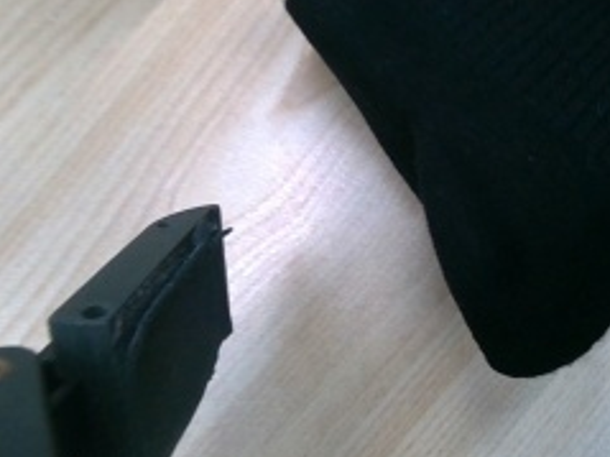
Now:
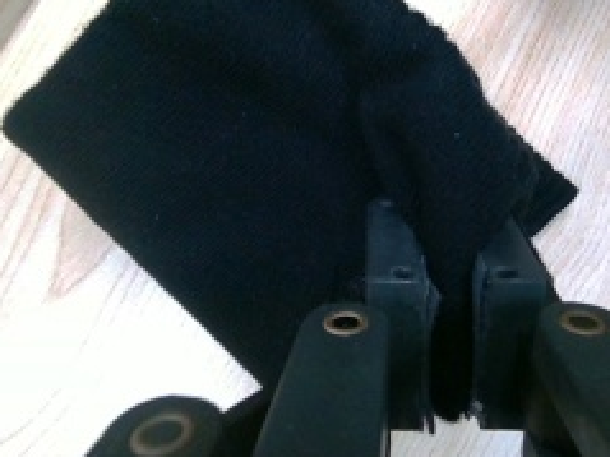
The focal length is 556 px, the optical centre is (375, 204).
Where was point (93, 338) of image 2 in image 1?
[309, 155]
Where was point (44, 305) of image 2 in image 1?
[272, 115]
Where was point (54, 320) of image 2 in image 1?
[278, 131]
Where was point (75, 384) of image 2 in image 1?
[284, 192]
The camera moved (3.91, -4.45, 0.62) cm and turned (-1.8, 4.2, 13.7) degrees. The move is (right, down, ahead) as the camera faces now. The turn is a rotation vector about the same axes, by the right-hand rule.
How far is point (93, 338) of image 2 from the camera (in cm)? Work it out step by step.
Same point in image 1: (309, 155)
Lens distortion: small
Corrected for the turn = (309, 155) rotated by (1.8, -4.2, -13.7) degrees = (255, 159)
Parallax in y = 159 − 338 = -179 px
Pixels from centre = 159 − 204 = -45 px
Depth = (focal length × move down − pixels from centre × move ahead) ÷ parallax = (556 × (-4.45) − (-45) × 0.62) ÷ (-179) = (-2474.2 − (-27.9)) ÷ (-179) = -2446.3 ÷ (-179) = 13.7 cm
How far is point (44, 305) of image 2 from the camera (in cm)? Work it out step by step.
Same point in image 1: (272, 115)
Lens distortion: small
Corrected for the turn = (272, 115) rotated by (1.8, -4.2, -13.7) degrees = (208, 128)
Parallax in y = 128 − 305 = -177 px
Pixels from centre = 128 − 204 = -76 px
Depth = (focal length × move down − pixels from centre × move ahead) ÷ parallax = (556 × (-4.45) − (-76) × 0.62) ÷ (-177) = (-2474.2 − (-47.12)) ÷ (-177) = -2427.08 ÷ (-177) = 13.7 cm
